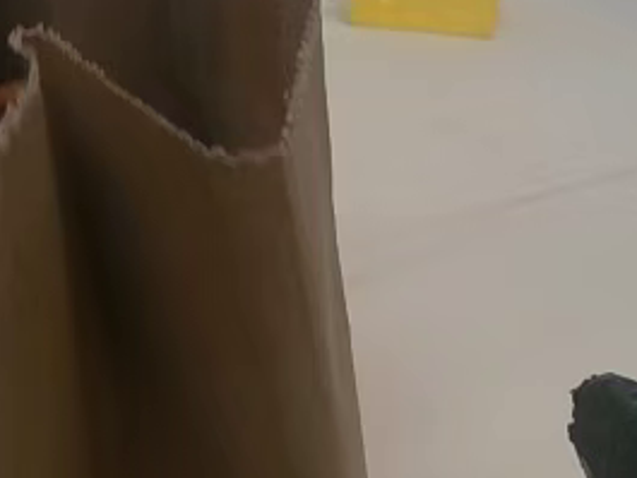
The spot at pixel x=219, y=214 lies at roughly 80 mm from the camera.
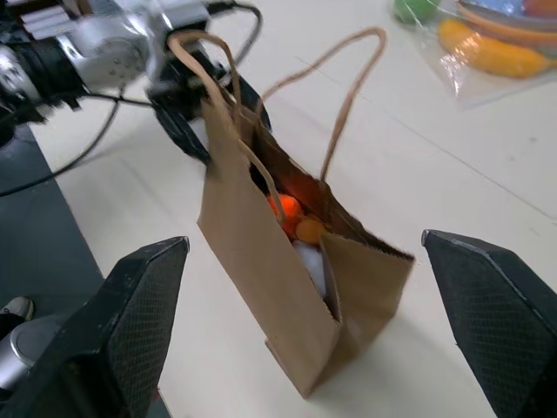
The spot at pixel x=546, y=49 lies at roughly 456 mm from the camera.
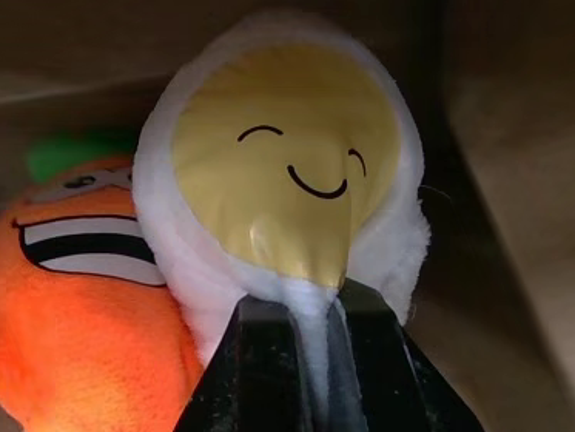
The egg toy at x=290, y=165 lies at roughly 97 mm from the camera.
